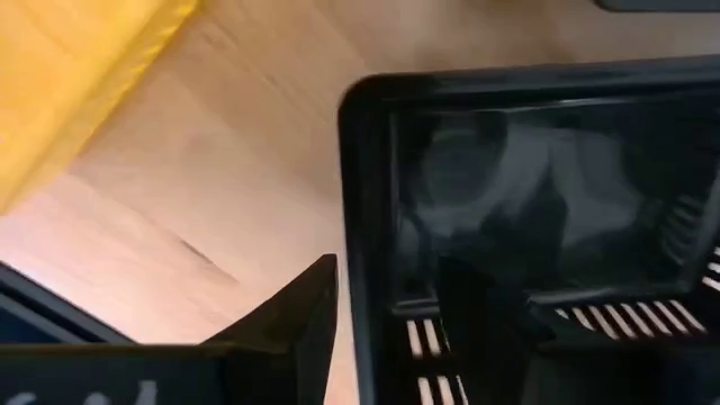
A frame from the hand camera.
Can you estimate how far the spot at pixel <390, 62> is from the spot at pixel <387, 196>?
a) 2.6 cm b) 4.5 cm
Answer: b
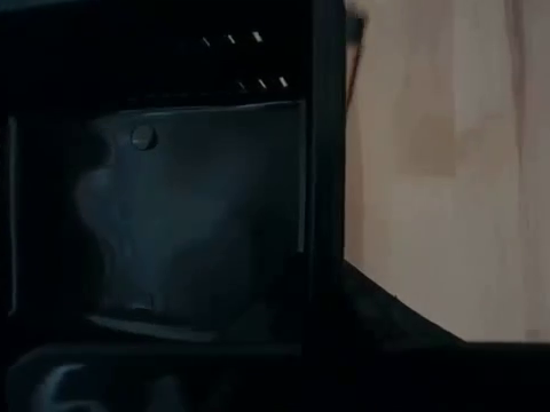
Can you estimate how far the spot at pixel <512, 266> is from the spot at pixel <455, 243>?
a) 7.3 cm b) 22.9 cm c) 12.9 cm d) 4.1 cm
Answer: d
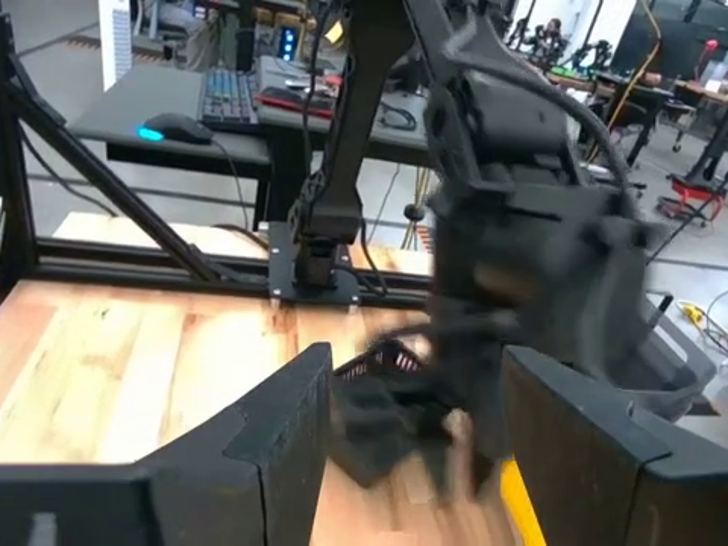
Can you estimate how far the spot at pixel <272, 146> is from the spot at pixel <235, 264>?
a) 23.5 cm b) 34.6 cm
Answer: b
